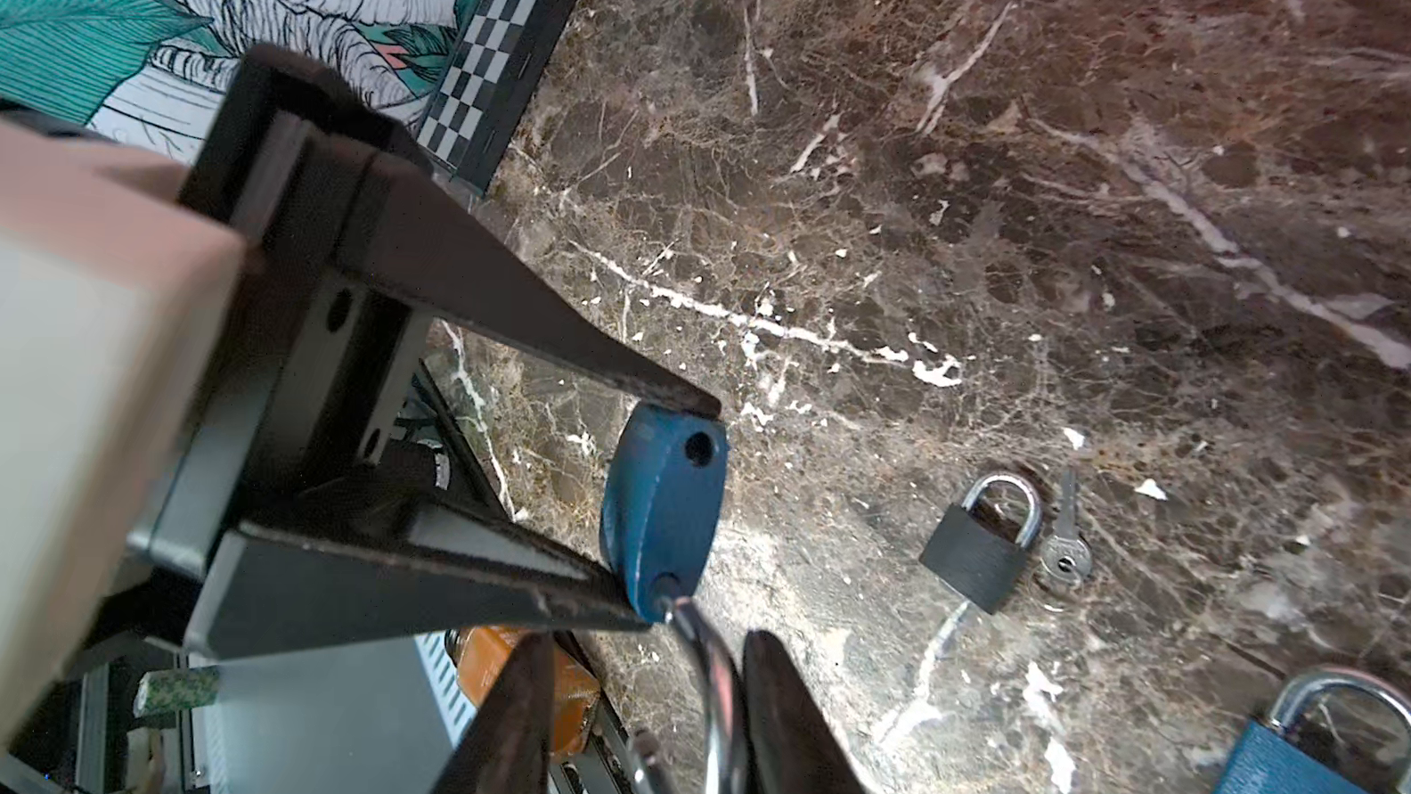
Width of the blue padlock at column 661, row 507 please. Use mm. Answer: About 24 mm.
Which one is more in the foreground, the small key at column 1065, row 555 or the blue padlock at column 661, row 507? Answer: The blue padlock.
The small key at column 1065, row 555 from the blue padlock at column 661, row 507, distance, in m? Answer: About 0.203 m.
